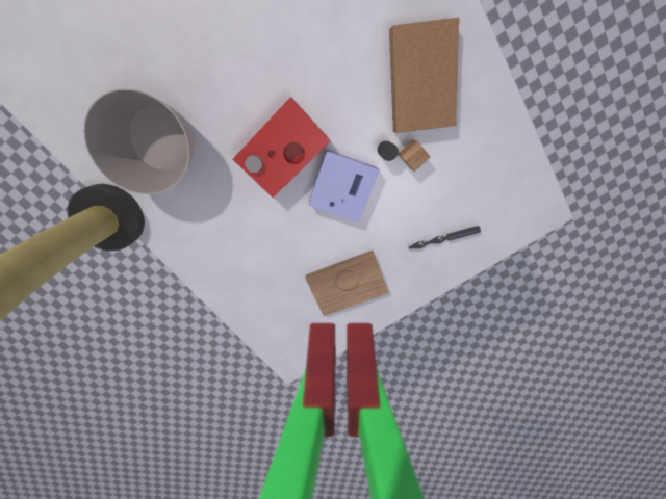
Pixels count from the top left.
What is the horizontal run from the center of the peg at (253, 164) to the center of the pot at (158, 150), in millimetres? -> 121 millimetres
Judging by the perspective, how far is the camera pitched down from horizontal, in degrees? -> 67°
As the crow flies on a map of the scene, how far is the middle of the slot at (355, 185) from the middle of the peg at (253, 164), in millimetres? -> 129 millimetres
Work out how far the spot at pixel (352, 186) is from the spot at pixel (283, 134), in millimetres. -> 113 millimetres
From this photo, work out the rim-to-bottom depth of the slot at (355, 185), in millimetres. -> 19 millimetres
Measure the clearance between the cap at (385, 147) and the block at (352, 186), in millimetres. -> 14 millimetres
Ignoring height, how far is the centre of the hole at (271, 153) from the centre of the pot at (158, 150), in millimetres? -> 141 millimetres
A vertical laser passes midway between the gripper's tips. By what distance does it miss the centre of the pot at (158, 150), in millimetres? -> 210 millimetres
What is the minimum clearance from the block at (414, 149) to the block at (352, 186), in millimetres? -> 31 millimetres
